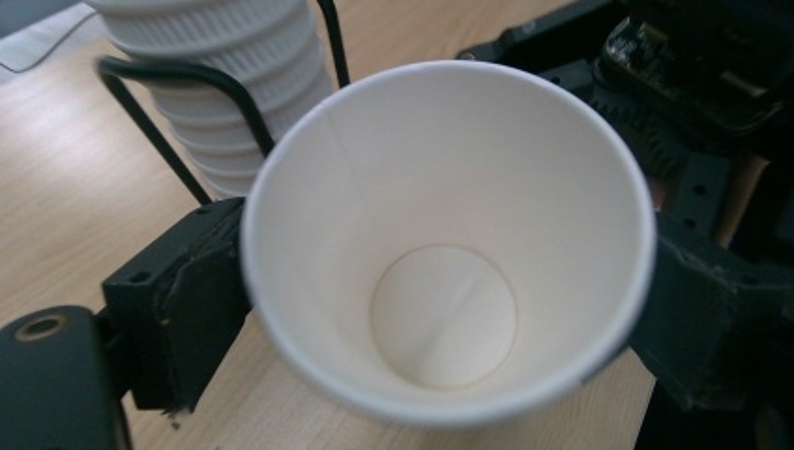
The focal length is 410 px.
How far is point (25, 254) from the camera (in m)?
0.267
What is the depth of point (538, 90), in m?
0.090
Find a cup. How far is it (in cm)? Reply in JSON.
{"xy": [448, 240], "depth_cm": 12.9}
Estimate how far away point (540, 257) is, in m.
0.104
